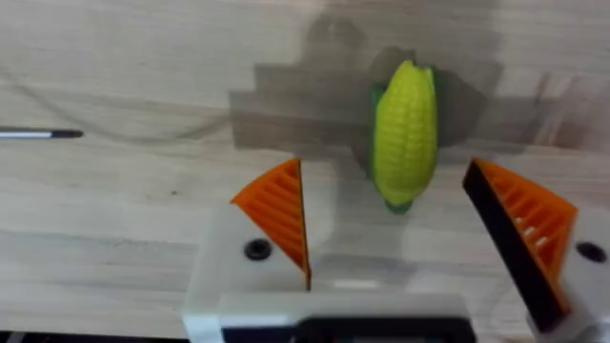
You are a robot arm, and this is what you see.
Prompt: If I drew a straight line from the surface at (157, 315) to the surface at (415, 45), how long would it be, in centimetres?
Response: About 31.8 cm.

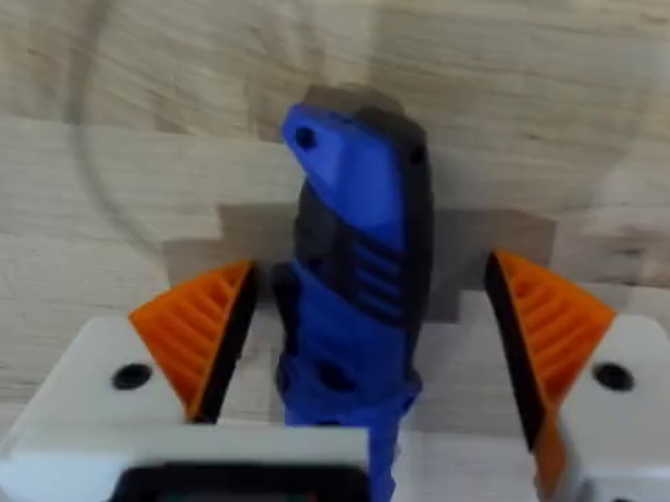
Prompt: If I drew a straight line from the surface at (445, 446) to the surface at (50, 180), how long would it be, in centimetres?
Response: About 20.8 cm.

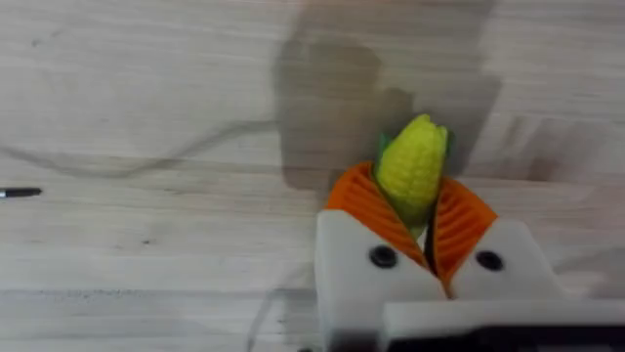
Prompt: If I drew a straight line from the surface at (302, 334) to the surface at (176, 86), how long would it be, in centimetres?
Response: About 23.7 cm.

